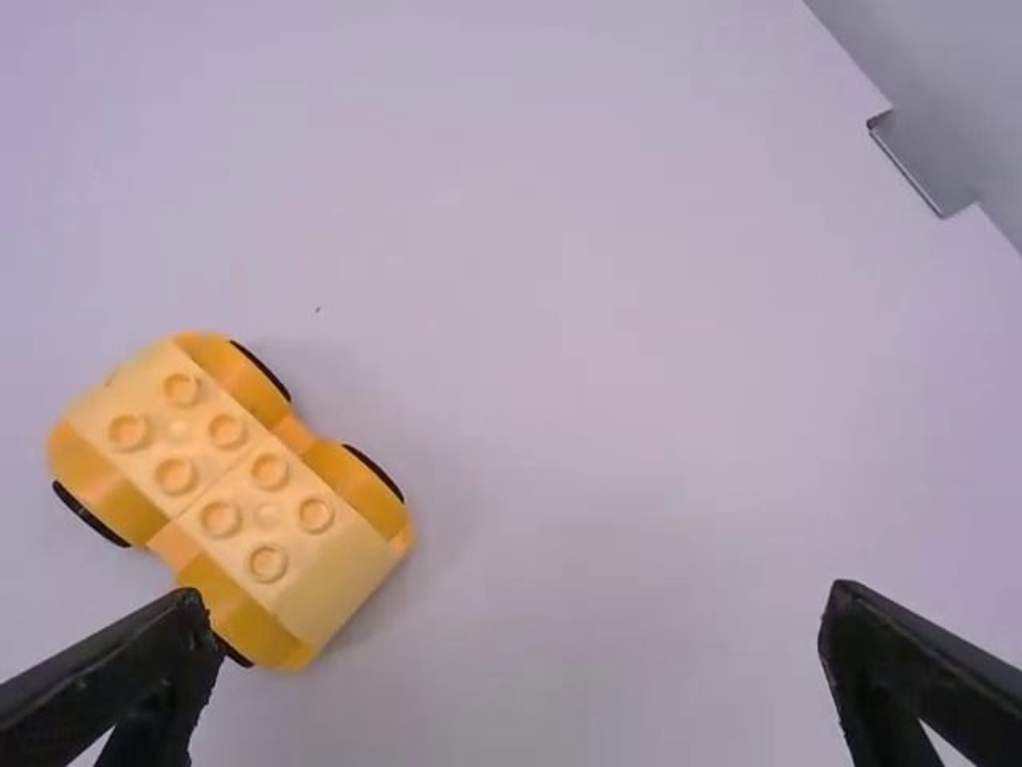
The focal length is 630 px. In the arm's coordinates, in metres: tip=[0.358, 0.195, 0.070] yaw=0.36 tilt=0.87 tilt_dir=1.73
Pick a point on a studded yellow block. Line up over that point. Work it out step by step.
Studded yellow block: at (186, 454)
Spot straight below the gripper: (437, 636)
Error right in the image ≈ -0.070 m
Error up in the image ≈ 0.041 m
Image right, in the arm's axes = (cos(yaw), sin(yaw)) = (cos(0.36), sin(0.36)) = (0.936, 0.352)
Image up, in the arm's axes = (-sin(yaw), cos(yaw)) = (-0.352, 0.936)
Move = error right * image right + error up * image up = -0.070 * (0.936, 0.352) + 0.041 * (-0.352, 0.936) = (-0.080, 0.014) m
Target = tip + move = (0.358, 0.195) + (-0.080, 0.014) = (0.278, 0.209) m
Length of the move = sqrt((-0.080)^2 + 0.014^2) = 0.081 m
Already lined up (within 0.02 m)? 0.081 >= 0.02, so no
